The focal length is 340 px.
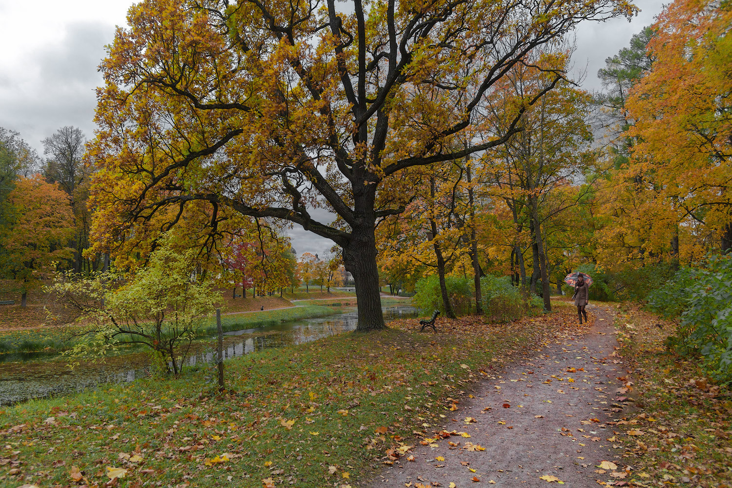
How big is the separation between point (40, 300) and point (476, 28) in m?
34.7

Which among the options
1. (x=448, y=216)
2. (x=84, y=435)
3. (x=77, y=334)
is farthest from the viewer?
(x=448, y=216)

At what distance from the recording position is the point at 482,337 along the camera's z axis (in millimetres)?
10344

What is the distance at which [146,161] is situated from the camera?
1015 centimetres

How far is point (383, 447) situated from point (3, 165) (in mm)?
35443

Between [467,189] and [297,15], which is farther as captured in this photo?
[467,189]

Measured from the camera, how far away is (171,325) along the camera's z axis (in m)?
7.73

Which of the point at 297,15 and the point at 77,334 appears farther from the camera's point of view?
the point at 297,15

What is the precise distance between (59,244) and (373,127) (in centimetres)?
3012

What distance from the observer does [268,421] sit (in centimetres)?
489

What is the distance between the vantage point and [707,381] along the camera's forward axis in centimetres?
481

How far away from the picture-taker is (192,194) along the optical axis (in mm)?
9898

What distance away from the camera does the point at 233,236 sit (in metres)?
12.0

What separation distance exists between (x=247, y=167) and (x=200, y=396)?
18.0ft

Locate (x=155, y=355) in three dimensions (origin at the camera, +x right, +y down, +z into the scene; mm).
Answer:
(-4949, 2627, 7996)

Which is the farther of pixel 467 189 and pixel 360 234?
pixel 467 189

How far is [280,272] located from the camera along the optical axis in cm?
1291

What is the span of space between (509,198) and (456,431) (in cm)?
1416

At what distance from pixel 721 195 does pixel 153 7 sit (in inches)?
658

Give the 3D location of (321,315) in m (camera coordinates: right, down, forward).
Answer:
(-4.66, 7.41, 35.44)

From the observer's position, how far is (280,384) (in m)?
6.59

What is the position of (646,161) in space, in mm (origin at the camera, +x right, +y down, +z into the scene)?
(13069, -3849, 15797)

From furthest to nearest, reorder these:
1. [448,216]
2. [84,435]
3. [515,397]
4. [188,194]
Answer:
[448,216] > [188,194] > [515,397] > [84,435]
